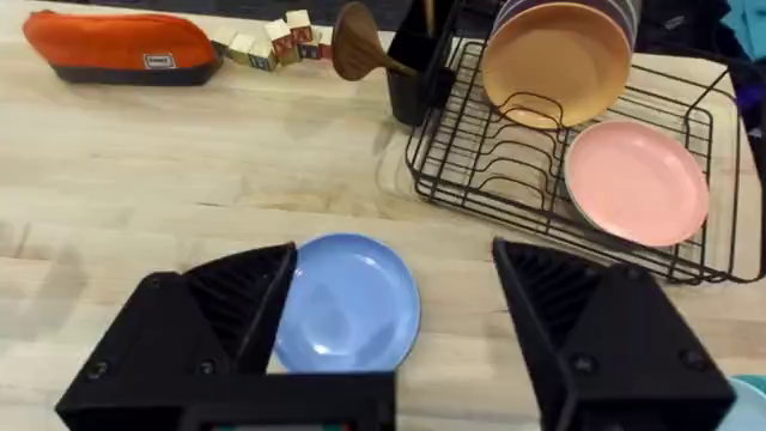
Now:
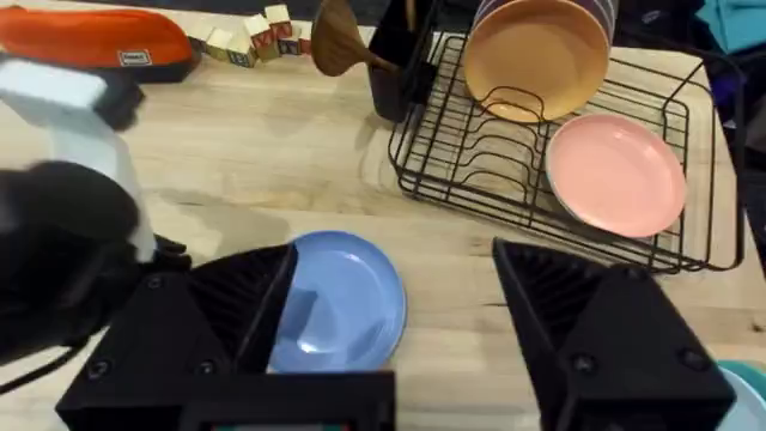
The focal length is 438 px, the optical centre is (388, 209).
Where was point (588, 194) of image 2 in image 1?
[607, 202]
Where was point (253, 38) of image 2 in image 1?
[274, 43]
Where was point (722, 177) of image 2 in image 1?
[746, 187]
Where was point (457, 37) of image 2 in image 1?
[476, 43]
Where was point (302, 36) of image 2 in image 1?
[322, 41]
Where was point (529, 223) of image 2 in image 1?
[546, 230]
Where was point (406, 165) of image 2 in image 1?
[423, 170]
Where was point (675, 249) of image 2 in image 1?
[697, 259]
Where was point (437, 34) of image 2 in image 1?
[456, 39]
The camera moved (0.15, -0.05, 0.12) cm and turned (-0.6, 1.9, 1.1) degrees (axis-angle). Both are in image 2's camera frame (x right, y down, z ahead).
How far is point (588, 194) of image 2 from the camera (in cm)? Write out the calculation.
Match in image 1: (607, 202)
Lens distortion: small
With the camera's turn undone = (607, 202) rotated by (0.6, -1.9, -1.1) degrees = (589, 194)
Shift in x = 589 − 588 = 1 px, too small to triangulate
Depth ≈ 55.6 cm
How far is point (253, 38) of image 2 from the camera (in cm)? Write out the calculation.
Match in image 1: (274, 43)
Lens distortion: small
With the camera's turn undone = (274, 43) rotated by (0.6, -1.9, -1.1) degrees = (255, 39)
Shift in x = 255 − 253 = 2 px, too small to triangulate
Depth ≈ 59.3 cm
